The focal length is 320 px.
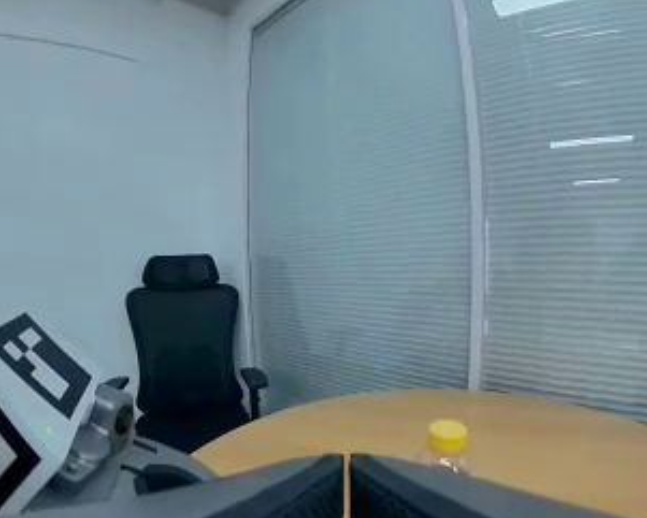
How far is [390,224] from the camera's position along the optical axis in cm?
103.3

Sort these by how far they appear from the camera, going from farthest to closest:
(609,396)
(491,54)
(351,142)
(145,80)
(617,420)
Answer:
(145,80)
(351,142)
(491,54)
(609,396)
(617,420)

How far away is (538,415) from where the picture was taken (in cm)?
57.9

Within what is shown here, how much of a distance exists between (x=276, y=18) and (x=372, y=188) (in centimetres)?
110.4

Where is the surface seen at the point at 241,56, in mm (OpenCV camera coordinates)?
(-447, -1093, 1611)

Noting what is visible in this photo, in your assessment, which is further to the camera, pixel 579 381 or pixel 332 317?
pixel 332 317

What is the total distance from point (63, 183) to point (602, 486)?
1892 mm

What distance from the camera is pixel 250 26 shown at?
155.2 centimetres

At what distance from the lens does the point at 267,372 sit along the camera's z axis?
1489 mm

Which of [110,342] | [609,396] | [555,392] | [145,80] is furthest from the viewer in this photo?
[145,80]

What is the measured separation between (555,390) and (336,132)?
1.097 m

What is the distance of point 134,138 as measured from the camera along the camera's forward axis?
141.4 cm

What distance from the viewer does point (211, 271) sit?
4.890 feet

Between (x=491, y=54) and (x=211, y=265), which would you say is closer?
(x=491, y=54)

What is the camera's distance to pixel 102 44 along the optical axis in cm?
128.8

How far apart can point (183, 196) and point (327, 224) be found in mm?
828

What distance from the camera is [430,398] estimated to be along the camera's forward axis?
2.417 ft

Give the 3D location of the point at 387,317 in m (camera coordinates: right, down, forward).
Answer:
(0.211, 0.190, 1.040)

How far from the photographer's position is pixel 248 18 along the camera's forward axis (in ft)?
5.239

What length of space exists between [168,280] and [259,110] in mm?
904

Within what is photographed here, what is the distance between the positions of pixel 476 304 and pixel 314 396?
2.565ft

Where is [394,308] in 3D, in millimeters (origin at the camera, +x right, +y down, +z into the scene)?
(229, 159, 1023)

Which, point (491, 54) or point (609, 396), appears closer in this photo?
point (609, 396)
